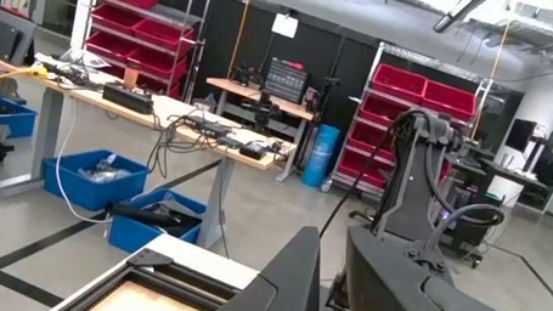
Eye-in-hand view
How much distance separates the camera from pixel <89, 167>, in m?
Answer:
about 2.82 m
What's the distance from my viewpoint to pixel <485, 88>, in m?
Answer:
about 4.31 m
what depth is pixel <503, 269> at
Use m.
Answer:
about 3.80 m
